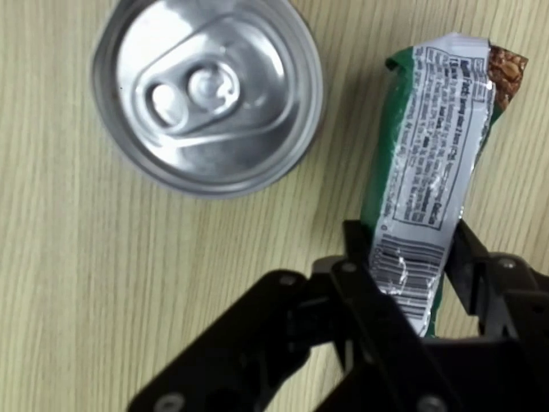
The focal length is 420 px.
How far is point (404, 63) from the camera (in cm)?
14.4
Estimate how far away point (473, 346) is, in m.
0.09
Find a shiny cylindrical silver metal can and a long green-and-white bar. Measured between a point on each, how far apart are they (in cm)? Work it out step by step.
Shiny cylindrical silver metal can: pixel (210, 92), depth: about 9.9 cm
Long green-and-white bar: pixel (438, 137), depth: about 14.2 cm
Gap across the image: about 6.6 cm
Depth gap = 14.2 - 9.9 = 4.3 cm
Straight-line distance = sqrt(gap across the image^2 + depth gap^2) = sqrt(6.6^2 + 4.3^2) = 7.9 cm
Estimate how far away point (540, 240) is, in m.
0.23
